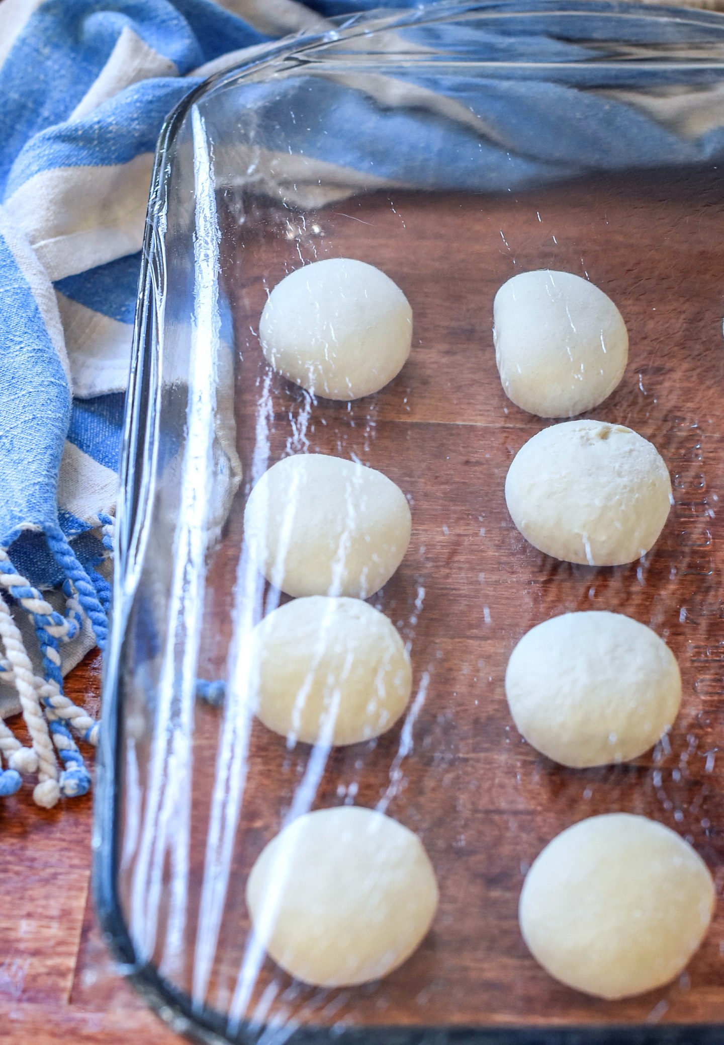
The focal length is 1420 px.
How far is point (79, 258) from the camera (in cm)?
51.9
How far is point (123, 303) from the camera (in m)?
0.528
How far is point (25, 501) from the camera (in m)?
0.438
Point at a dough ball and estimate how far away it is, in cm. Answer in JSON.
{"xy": [617, 905], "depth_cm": 36.0}
